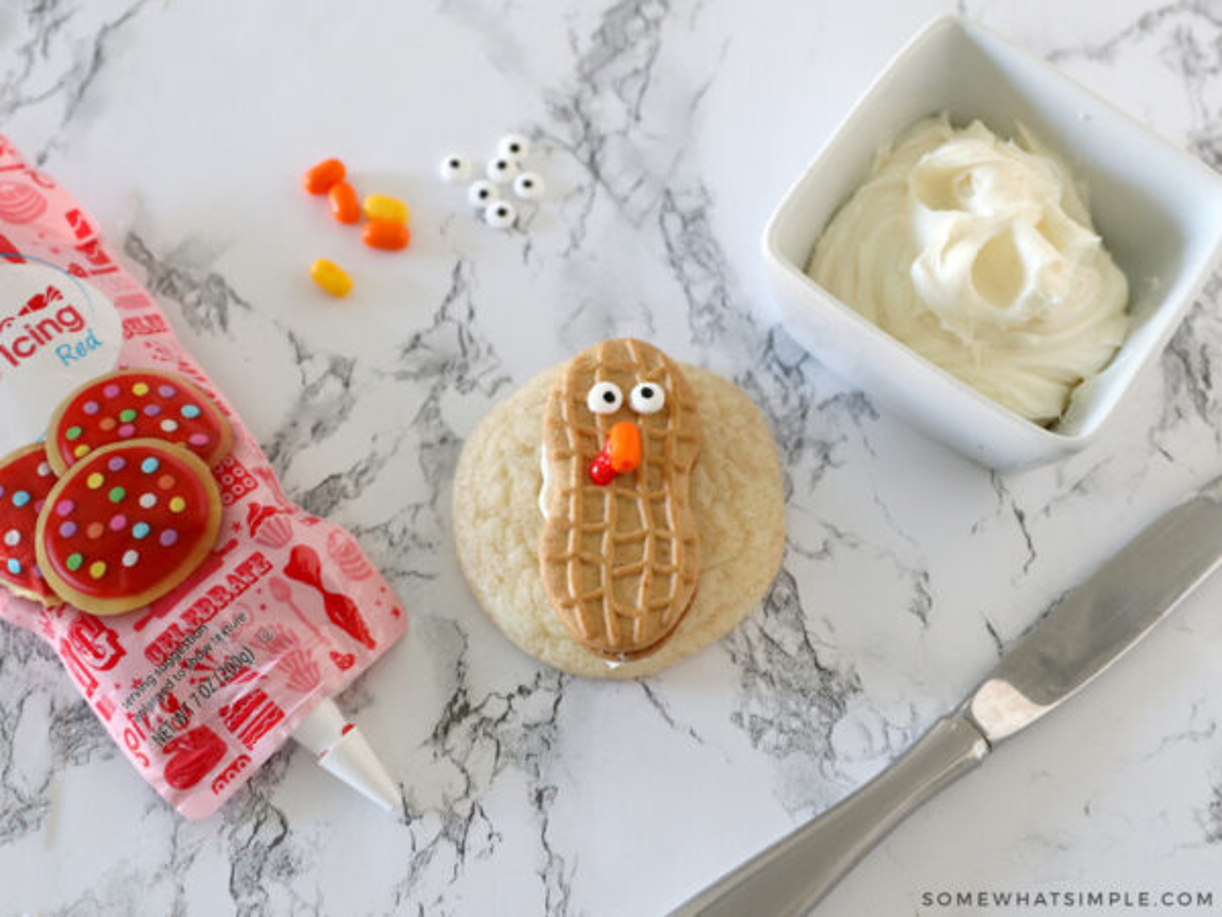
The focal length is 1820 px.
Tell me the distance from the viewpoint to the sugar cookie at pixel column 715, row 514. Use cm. The camera sees the sugar cookie at pixel column 715, row 514 at a depth of 39 cm.
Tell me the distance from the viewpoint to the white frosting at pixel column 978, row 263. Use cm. The camera sees the white frosting at pixel column 978, row 263 at a depth of 38 cm.
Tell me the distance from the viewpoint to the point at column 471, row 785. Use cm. The camera sees the point at column 471, row 785 at a depth of 39 cm.
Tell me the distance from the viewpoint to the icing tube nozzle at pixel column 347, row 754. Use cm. The camera sees the icing tube nozzle at pixel column 347, row 754 at a depth of 38 cm.
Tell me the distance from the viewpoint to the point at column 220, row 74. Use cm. The camera sees the point at column 220, row 74 at a depth of 44 cm.
